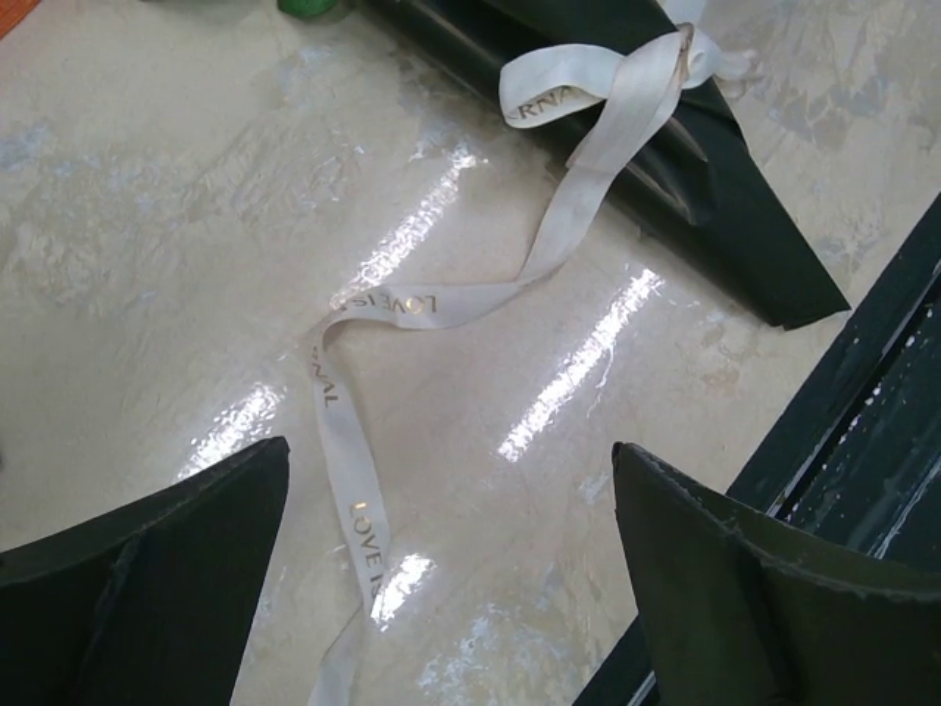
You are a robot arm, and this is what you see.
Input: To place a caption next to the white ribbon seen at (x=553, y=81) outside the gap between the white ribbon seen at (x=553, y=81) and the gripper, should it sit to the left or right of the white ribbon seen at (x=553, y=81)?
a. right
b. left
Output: a
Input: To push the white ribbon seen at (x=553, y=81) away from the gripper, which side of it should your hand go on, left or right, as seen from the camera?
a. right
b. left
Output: b
